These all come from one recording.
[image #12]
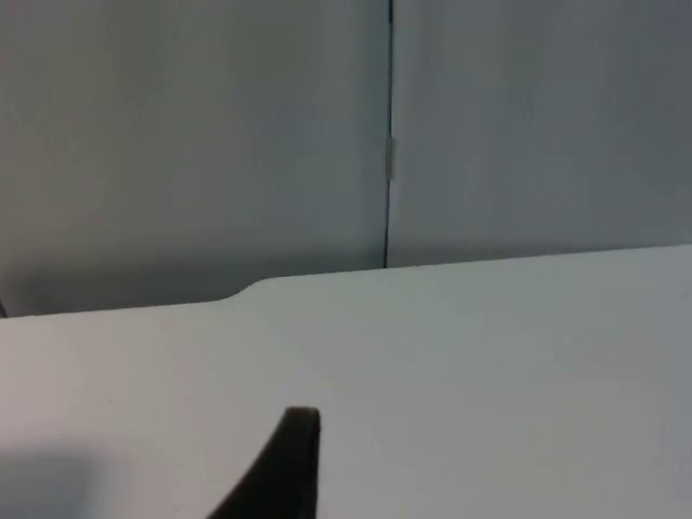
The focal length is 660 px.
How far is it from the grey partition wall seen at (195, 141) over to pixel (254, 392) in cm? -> 24.1
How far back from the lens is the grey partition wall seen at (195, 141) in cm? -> 61.9
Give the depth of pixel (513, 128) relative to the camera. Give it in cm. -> 63.6
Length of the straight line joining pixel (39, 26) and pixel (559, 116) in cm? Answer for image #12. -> 46.5
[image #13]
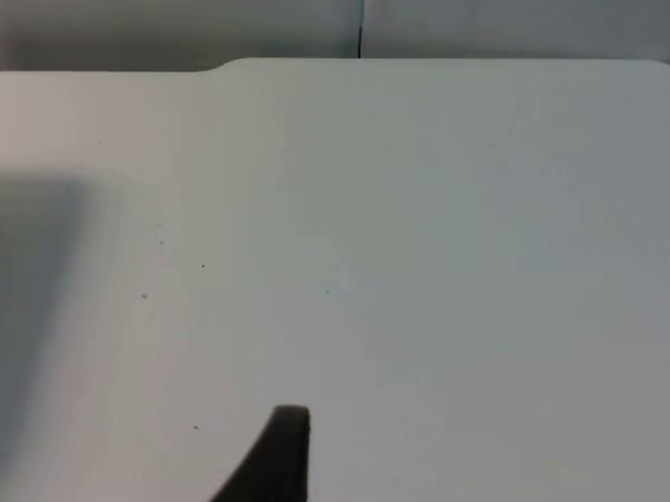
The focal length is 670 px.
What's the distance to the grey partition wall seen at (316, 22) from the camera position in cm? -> 76.3
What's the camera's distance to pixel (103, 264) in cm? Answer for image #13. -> 52.8
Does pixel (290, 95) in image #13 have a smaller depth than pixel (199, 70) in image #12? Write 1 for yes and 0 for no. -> 0
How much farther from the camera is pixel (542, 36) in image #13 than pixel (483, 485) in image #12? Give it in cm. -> 29.4
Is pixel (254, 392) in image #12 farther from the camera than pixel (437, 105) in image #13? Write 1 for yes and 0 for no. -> 0
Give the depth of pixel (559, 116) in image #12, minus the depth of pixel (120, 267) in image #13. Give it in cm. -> 10.2
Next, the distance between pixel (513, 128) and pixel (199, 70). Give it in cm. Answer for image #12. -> 29.6
